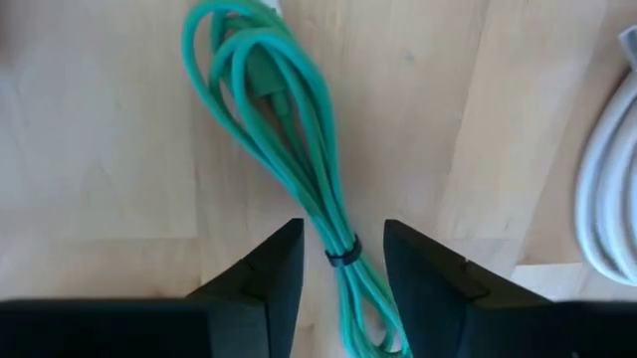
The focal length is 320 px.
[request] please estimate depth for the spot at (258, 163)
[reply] around 0.113 metres
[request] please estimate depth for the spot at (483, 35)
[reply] around 0.110 metres
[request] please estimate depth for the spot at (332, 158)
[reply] around 0.107 metres
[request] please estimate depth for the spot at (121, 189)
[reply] around 0.108 metres
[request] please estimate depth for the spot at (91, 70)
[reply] around 0.094 metres
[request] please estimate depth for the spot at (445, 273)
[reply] around 0.069 metres
